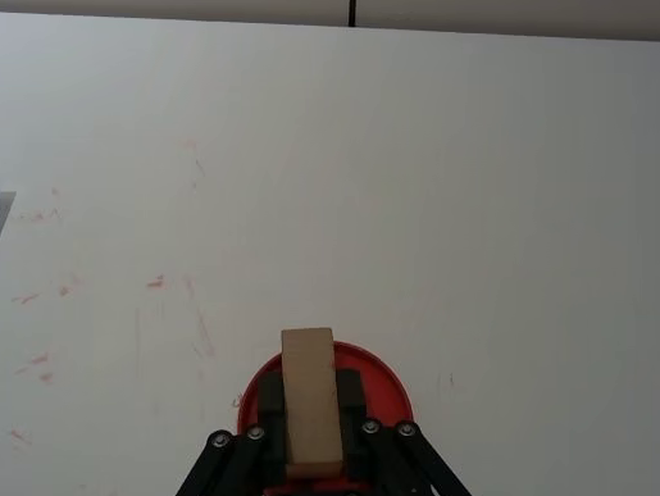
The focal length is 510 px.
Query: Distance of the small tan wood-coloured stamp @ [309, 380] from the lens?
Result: 16.4cm
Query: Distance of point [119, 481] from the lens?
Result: 17.7cm
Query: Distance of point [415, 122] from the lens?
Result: 29.0cm
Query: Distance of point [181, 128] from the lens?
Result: 28.7cm
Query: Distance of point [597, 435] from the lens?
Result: 19.4cm
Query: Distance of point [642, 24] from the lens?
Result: 33.4cm
